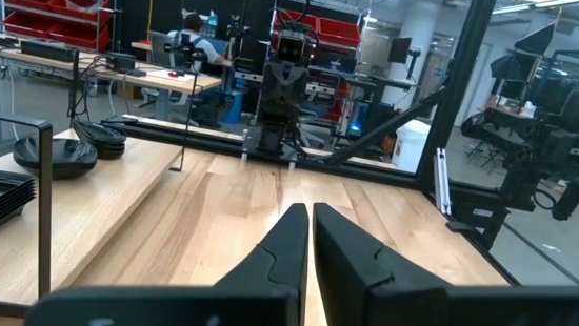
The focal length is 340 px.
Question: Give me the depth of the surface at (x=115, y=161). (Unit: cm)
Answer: 50.2 cm.

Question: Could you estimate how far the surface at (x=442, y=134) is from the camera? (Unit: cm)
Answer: 77.0 cm.

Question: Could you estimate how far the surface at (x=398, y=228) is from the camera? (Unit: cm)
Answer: 58.9 cm.

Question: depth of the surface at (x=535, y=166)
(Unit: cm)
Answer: 79.1 cm.

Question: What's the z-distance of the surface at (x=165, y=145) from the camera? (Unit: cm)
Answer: 61.5 cm.

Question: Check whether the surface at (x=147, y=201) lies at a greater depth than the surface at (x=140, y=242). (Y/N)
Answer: Y.

